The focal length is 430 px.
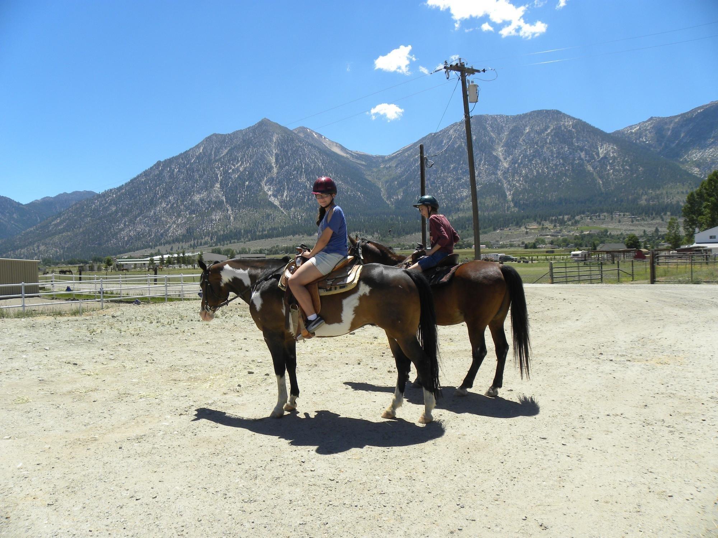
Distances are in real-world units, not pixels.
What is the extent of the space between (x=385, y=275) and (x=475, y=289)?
1787 mm

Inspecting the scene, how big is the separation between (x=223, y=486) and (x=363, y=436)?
1695 mm

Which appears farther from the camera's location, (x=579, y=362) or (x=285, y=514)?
(x=579, y=362)

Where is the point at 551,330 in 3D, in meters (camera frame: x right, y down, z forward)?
(5.09, 1.63, 11.28)

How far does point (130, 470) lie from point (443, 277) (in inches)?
182

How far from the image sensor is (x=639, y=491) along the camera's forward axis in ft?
11.3

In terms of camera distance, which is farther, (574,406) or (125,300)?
(125,300)

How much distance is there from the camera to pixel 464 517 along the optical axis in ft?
10.4

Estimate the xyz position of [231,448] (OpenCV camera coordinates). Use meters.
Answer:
(-1.33, 1.88, 4.45)

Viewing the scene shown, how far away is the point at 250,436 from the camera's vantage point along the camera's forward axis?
15.9 feet

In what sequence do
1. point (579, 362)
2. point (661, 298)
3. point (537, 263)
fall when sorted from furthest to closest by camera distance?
point (537, 263) → point (661, 298) → point (579, 362)

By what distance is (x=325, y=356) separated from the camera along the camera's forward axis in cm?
909

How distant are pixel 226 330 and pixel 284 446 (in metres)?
8.23

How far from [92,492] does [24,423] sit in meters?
2.33

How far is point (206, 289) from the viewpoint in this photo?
6410 millimetres

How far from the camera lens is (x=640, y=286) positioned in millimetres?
22141

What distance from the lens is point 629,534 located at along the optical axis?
289 cm

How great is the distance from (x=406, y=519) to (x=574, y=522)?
1.20 meters

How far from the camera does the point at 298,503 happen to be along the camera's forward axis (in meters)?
3.40

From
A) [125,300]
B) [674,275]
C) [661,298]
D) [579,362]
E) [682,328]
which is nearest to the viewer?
[579,362]

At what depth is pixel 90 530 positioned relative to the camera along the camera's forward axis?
3.05 m

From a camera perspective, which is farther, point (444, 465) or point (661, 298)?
point (661, 298)

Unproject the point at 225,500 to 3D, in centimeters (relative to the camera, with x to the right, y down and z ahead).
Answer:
(-108, 187, 344)
